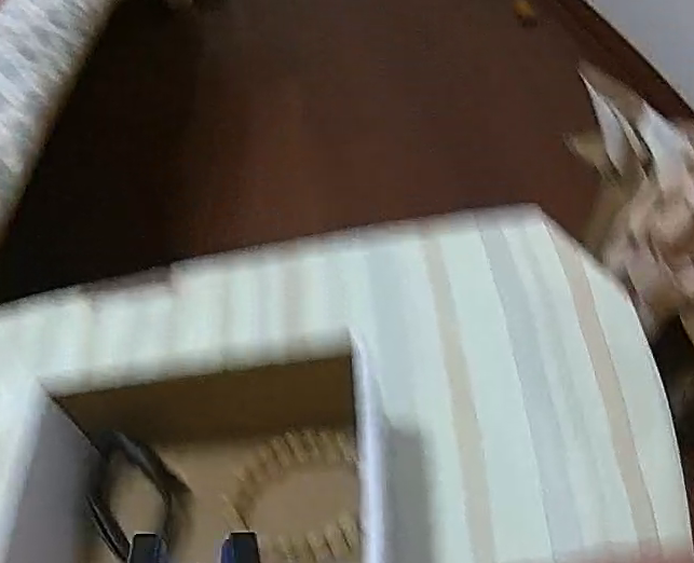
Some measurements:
Measure the straight-line distance from pixel 2,437 to pixel 90,204.
a: 1.08 m
b: 3.02 m
c: 1.81 m
d: 5.06 m
-> a
camera to pixel 85,502 distance pls
a: 0.66 m
b: 0.34 m
-> b
Pixel 509,159 or pixel 2,437: which one is farther away from the camera?
a: pixel 509,159
b: pixel 2,437
-> a
